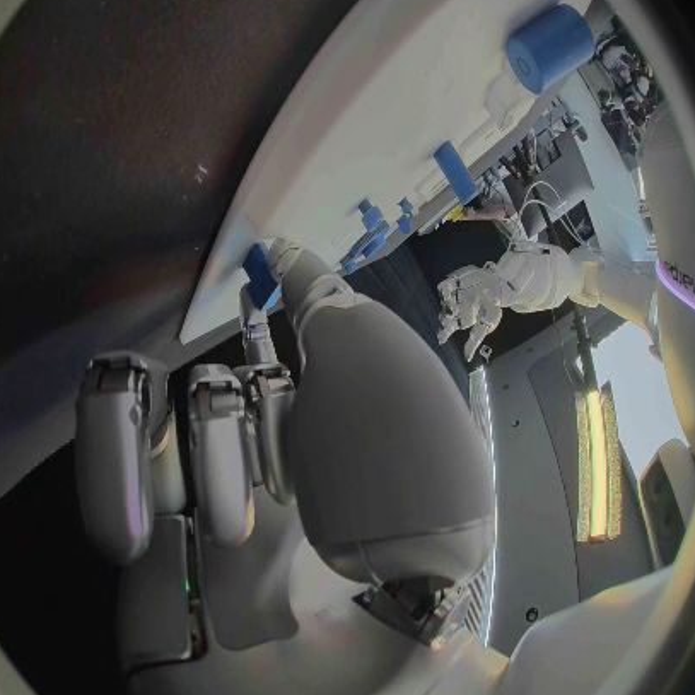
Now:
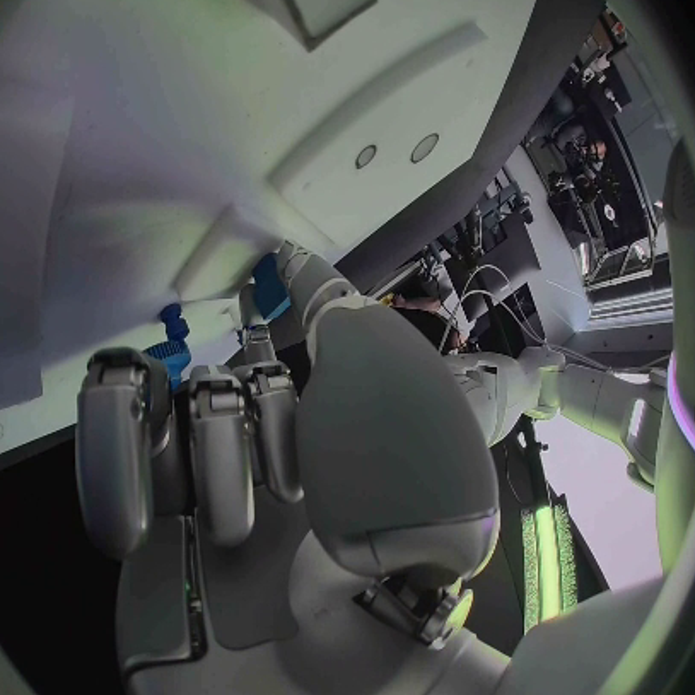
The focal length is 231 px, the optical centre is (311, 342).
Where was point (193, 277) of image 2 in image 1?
[427, 182]
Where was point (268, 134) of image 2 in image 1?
[468, 133]
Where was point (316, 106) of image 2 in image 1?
[481, 124]
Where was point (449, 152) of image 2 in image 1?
[516, 120]
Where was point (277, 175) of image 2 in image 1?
[463, 144]
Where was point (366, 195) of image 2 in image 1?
[481, 147]
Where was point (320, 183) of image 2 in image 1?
[473, 147]
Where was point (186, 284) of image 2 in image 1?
[423, 185]
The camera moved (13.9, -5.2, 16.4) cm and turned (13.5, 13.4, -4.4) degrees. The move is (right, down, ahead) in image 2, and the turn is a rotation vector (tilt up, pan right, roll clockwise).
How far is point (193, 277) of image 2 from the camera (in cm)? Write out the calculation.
Same point in image 1: (427, 182)
Lens distortion: too large to triangulate
Depth ≈ 10.4 cm
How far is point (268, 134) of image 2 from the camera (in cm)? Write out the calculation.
Same point in image 1: (468, 133)
Lens distortion: too large to triangulate
Depth ≈ 6.9 cm
